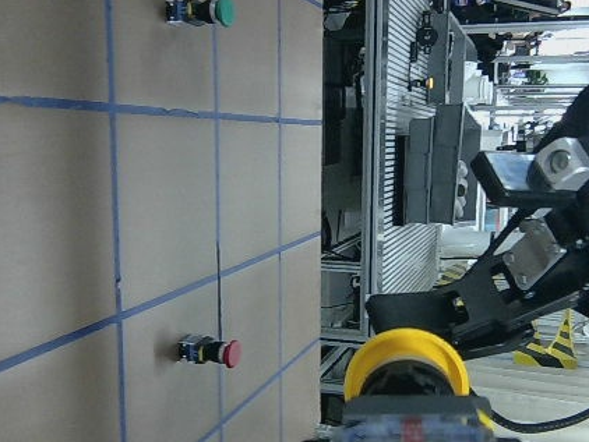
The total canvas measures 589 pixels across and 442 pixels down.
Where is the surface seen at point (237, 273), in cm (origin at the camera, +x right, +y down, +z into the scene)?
(-9.0, 8.6, 106.3)

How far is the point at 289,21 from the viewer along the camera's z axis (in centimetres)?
118.4

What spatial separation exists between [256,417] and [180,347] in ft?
1.073

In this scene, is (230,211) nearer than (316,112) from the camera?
Yes

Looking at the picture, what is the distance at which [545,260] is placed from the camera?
0.293 metres

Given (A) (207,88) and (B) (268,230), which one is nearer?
(A) (207,88)

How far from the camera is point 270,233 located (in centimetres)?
116.9

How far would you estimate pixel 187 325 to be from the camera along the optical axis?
3.026ft

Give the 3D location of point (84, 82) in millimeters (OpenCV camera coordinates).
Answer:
(-214, -141, 700)

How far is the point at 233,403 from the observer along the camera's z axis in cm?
107.5

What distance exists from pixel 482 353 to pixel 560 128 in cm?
13.0

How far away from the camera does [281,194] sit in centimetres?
120.7

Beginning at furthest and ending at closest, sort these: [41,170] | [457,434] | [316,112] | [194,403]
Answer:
[316,112]
[194,403]
[41,170]
[457,434]

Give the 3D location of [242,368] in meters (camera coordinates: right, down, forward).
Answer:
(-0.087, 0.247, 1.096)

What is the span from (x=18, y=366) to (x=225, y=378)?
0.448 metres

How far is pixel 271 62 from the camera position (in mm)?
1126

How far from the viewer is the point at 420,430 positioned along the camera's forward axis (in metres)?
0.150

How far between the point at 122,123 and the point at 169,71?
0.120 m

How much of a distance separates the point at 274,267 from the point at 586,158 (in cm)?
93.1

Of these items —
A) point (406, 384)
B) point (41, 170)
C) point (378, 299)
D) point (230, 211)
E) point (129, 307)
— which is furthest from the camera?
point (230, 211)

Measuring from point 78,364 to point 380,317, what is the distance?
481 mm

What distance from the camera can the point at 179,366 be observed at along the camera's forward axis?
908 mm
